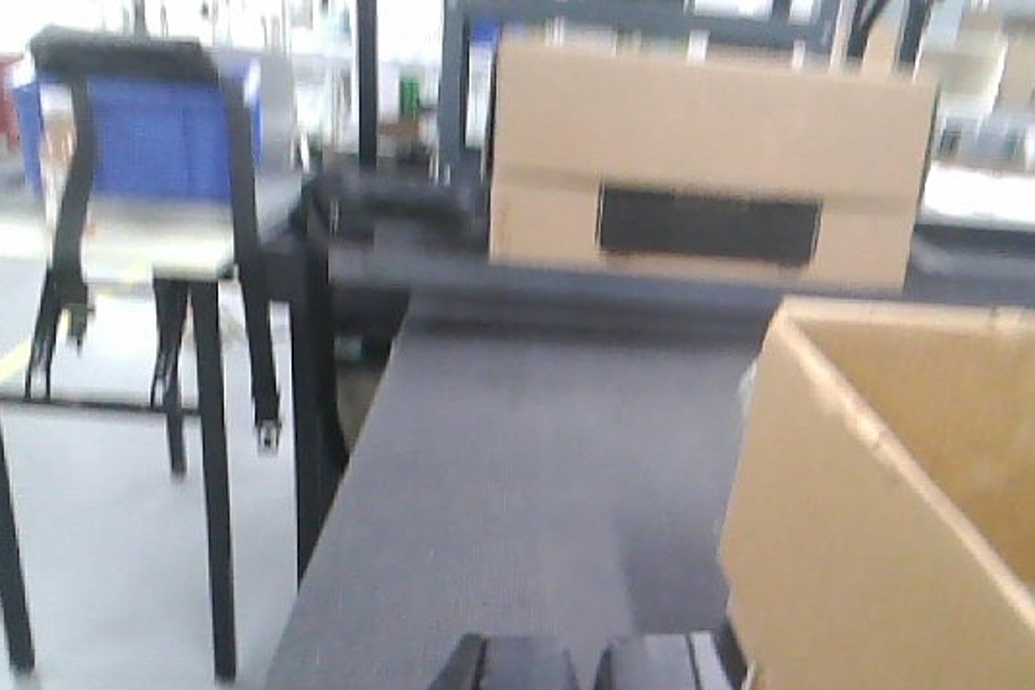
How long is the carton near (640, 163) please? 0.49 m
